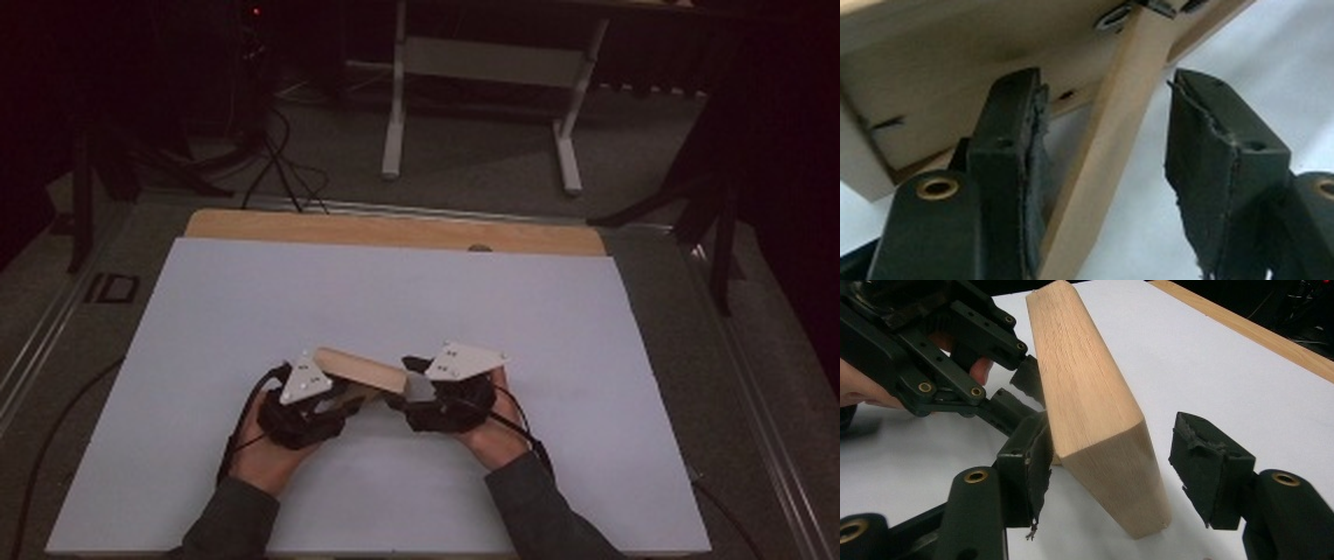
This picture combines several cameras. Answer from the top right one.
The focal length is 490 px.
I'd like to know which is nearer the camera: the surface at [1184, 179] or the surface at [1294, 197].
surface at [1294, 197]
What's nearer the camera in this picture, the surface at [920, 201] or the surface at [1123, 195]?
surface at [920, 201]
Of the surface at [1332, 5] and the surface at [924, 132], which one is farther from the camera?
surface at [1332, 5]
